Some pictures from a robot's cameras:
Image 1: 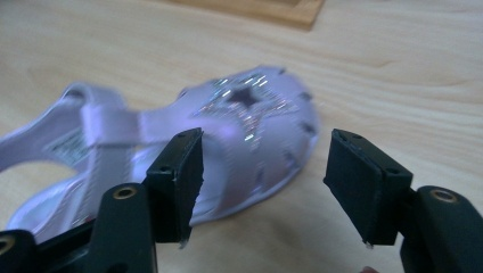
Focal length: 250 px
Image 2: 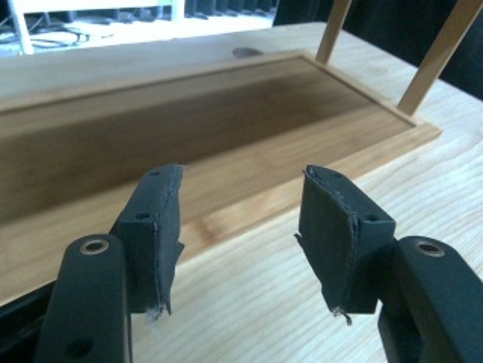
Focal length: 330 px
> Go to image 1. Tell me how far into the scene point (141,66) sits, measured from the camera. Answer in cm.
I'd estimate 21.0 centimetres.
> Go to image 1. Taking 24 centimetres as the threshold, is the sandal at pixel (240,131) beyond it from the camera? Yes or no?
no
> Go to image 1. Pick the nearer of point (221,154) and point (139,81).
Point (221,154) is closer to the camera.
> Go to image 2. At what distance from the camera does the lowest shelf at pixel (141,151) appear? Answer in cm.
It's about 27.6 centimetres away.
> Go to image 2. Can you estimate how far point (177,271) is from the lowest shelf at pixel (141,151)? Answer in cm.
Looks like 11.7 centimetres.
